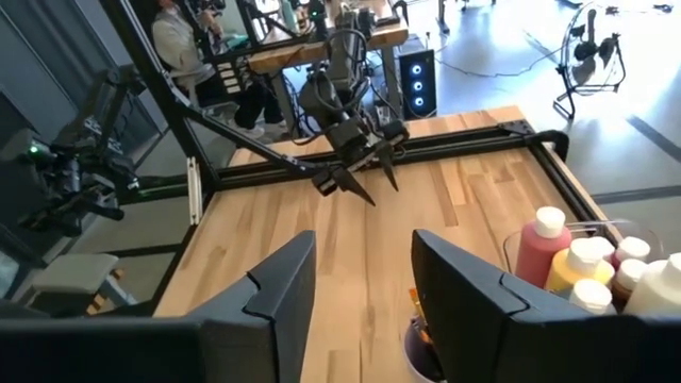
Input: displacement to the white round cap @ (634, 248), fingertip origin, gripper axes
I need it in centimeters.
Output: 32.4 centimetres to the right, then 14.2 centimetres down, then 24.4 centimetres forward
